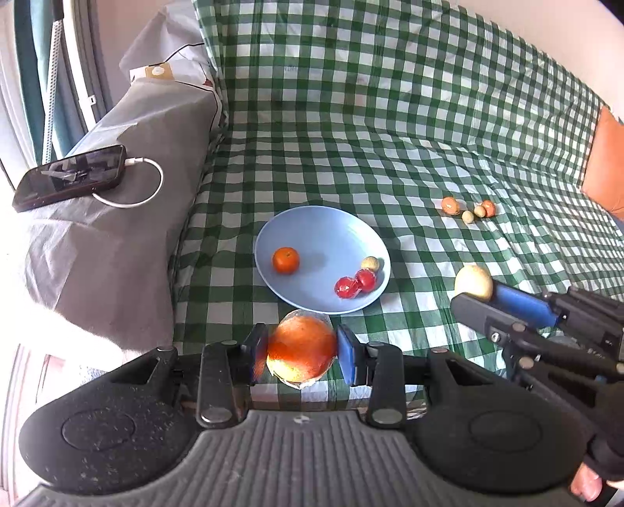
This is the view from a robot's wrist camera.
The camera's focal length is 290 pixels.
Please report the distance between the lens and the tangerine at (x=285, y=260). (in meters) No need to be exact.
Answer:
~0.39m
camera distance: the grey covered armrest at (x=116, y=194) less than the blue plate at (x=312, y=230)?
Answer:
Yes
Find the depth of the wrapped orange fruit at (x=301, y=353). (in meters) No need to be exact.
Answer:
~0.13m
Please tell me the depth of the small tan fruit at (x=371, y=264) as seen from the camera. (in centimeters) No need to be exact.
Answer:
~41cm
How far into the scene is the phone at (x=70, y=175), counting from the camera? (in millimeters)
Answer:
~247mm
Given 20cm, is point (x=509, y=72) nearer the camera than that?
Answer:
No
